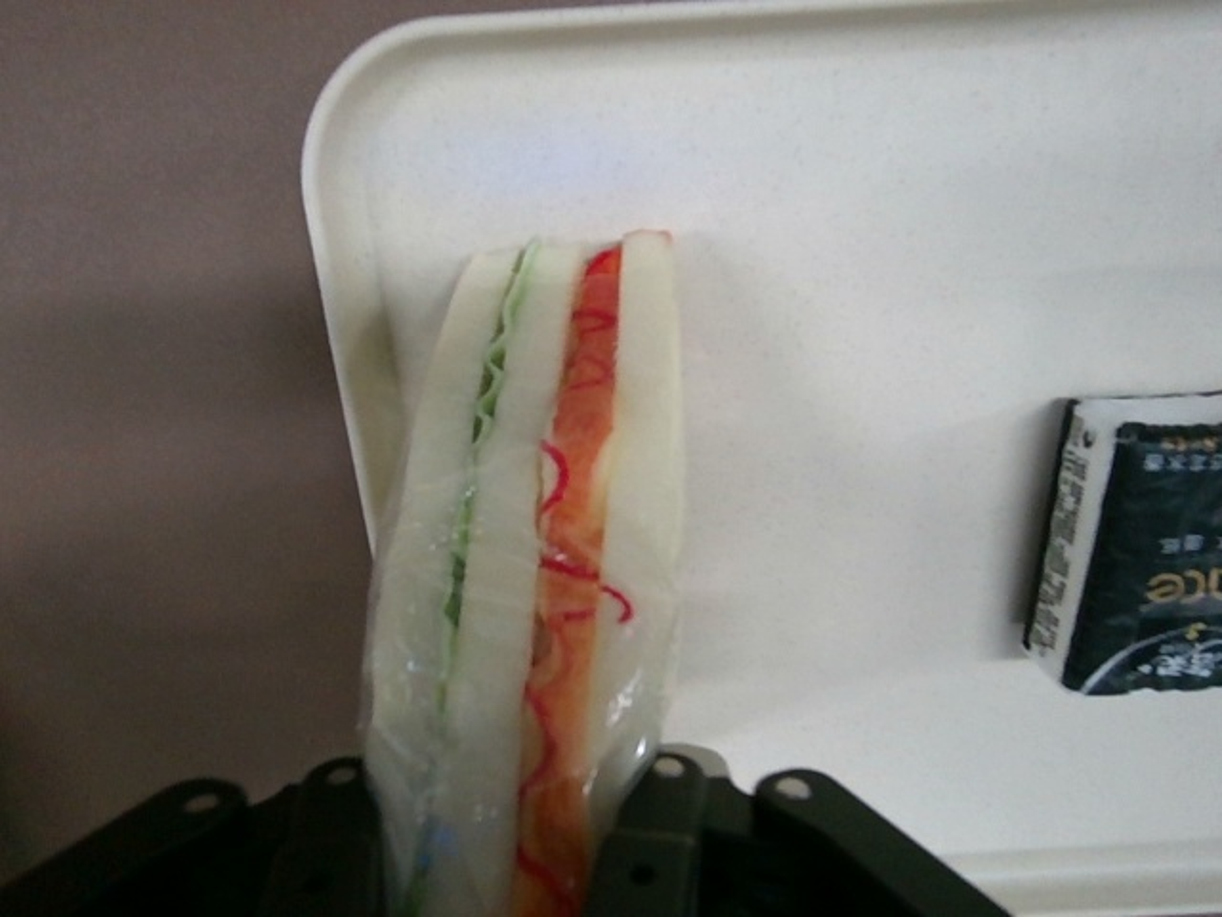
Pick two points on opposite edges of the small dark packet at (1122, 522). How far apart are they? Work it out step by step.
Real span ≈ 7.7 cm
Edges: (1122, 398), (1122, 694)
Span in pixels = 694 − 398 = 296 px
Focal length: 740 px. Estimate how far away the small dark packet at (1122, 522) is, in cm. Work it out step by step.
Distance from the camera = focal length × real span ÷ span in pixels = 740 × 7.7 ÷ 296 = 19.2 cm
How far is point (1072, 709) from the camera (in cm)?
22.9
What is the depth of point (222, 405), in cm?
18.9
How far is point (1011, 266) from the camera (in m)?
0.180
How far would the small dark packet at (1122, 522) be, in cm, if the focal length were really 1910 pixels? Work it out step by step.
Distance from the camera = focal length × real span ÷ span in pixels = 1910 × 7.7 ÷ 296 = 49.7 cm
